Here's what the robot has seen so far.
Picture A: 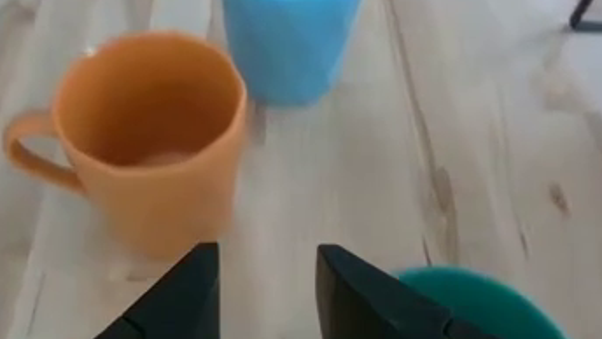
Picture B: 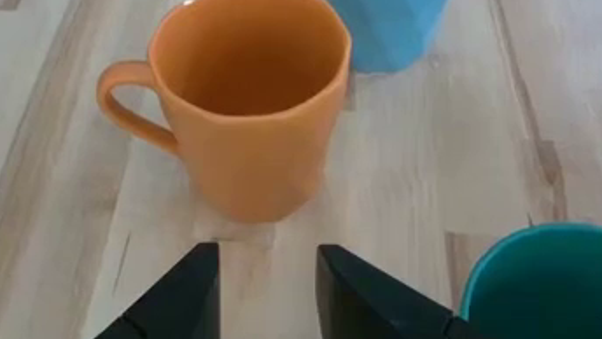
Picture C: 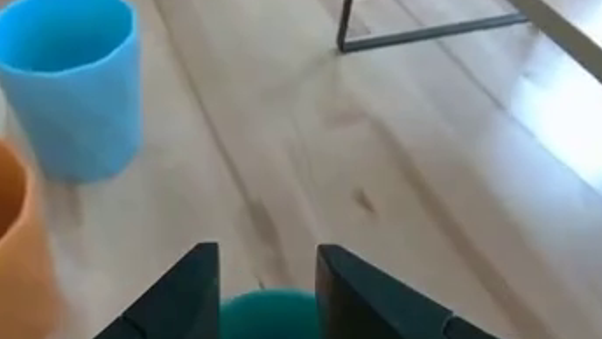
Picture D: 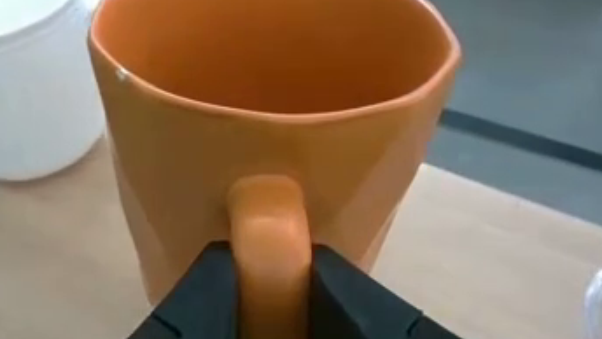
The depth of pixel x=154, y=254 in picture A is 29.9 centimetres.
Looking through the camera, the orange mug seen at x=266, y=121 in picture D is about 10.2 centimetres away.
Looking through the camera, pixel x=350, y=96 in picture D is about 16.6 centimetres away.
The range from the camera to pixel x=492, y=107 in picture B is 35.3 centimetres.
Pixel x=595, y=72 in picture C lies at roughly 25.2 centimetres from the camera.
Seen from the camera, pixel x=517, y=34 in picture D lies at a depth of 196.4 centimetres.
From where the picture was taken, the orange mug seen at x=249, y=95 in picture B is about 30.6 centimetres away.
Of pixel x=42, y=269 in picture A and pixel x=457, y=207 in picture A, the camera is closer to pixel x=42, y=269 in picture A.
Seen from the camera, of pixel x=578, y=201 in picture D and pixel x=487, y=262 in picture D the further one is pixel x=578, y=201 in picture D.
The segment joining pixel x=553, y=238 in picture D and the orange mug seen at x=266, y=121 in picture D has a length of 21.0 centimetres.
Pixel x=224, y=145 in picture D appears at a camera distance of 10.5 centimetres.
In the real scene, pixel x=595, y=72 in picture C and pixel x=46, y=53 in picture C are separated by 29.8 centimetres, point to point.
